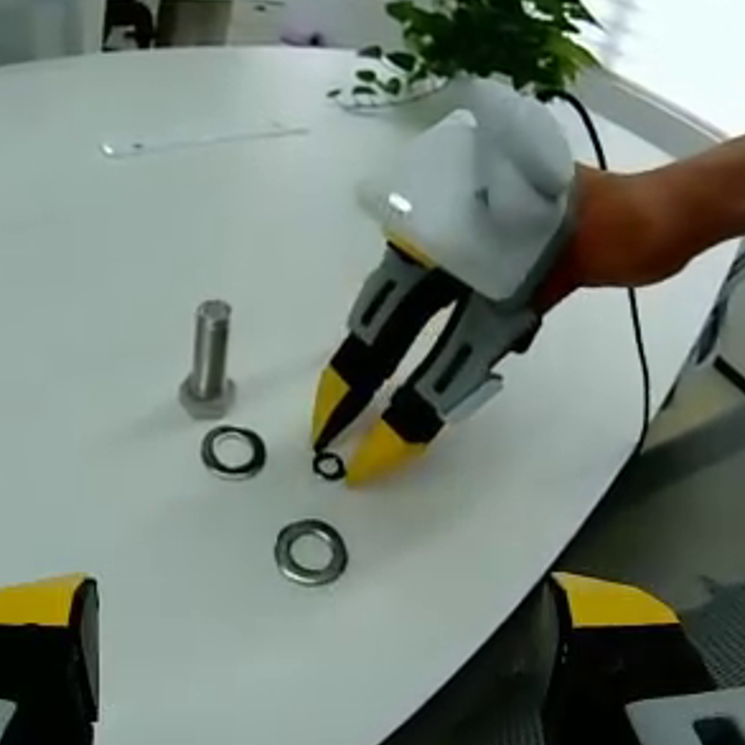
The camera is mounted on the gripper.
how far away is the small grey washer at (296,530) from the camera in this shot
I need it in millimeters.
262 millimeters
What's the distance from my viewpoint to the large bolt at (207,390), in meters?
0.302 meters
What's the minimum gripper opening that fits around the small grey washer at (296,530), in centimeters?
3.6 centimeters
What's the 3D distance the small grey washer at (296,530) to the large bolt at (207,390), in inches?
3.7 inches
